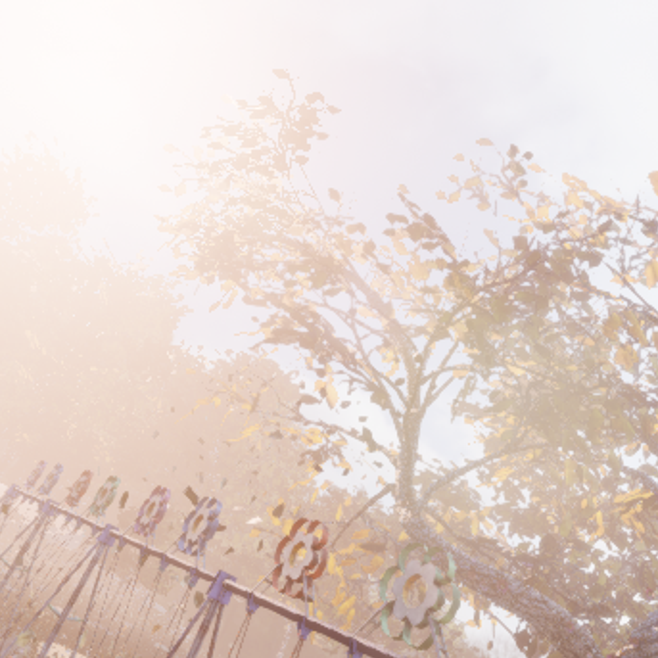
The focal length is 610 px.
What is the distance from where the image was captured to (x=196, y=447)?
60.4m

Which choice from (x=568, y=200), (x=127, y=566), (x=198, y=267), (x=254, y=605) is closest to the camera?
(x=254, y=605)

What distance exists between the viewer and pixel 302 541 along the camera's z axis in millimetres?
9937

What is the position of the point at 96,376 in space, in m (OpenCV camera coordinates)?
(-29.20, 5.48, 77.25)

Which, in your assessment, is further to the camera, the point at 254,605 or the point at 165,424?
the point at 165,424

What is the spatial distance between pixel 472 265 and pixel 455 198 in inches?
130

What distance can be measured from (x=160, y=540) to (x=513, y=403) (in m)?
34.5

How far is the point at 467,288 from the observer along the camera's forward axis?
18.4 m

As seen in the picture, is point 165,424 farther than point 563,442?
Yes

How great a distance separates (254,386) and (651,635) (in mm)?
50341

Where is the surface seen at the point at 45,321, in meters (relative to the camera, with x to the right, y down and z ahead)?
(-33.61, -1.32, 71.71)

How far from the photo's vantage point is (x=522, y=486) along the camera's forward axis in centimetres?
5609

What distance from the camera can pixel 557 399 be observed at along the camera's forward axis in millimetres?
21527

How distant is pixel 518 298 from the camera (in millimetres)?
19397

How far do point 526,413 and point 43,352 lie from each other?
60.2 m

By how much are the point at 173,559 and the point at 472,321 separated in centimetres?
1176

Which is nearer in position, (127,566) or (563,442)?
(563,442)

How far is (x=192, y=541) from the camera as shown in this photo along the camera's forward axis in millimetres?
12356

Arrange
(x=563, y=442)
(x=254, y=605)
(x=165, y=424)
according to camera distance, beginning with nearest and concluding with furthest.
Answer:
(x=254, y=605)
(x=563, y=442)
(x=165, y=424)

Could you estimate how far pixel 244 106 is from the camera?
24521 millimetres

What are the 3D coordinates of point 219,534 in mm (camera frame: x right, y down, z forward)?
(-11579, 20792, 66980)

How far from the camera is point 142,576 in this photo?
5014 centimetres

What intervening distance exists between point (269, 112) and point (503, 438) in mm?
17204
